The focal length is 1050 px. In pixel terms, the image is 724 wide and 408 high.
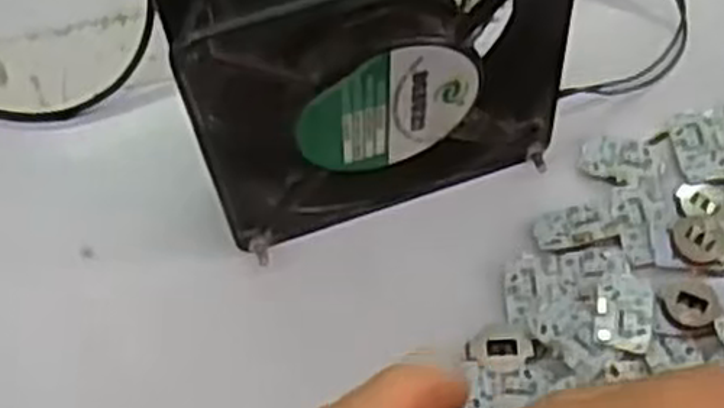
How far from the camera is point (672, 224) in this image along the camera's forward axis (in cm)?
35.9

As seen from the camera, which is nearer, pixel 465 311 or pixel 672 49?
pixel 465 311

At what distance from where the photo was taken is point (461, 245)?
1.201ft

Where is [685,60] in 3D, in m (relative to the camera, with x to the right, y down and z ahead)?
(0.124, -0.055, 0.401)

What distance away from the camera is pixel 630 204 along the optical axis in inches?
14.57

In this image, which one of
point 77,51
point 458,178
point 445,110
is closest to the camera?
point 445,110

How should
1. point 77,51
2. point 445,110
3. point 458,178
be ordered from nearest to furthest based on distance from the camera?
point 445,110 < point 458,178 < point 77,51

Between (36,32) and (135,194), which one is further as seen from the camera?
(36,32)

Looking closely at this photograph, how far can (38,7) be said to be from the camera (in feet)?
1.448

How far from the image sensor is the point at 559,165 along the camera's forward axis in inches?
14.96

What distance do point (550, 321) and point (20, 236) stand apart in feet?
0.630

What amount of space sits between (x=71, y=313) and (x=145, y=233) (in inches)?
1.51

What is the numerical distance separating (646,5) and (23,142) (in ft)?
0.828

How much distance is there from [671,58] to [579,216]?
0.082 m

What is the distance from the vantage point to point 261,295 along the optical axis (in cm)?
36.7

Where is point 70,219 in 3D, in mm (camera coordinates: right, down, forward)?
(-107, 5, 388)

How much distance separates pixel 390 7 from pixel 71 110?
0.159m

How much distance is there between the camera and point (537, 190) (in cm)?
37.6

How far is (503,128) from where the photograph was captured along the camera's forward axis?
0.366 meters

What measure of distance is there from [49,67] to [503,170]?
7.43 inches

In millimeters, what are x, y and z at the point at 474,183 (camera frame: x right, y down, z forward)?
(41, -8, 380)

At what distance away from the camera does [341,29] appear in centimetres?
31.0

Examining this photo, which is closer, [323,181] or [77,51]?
[323,181]
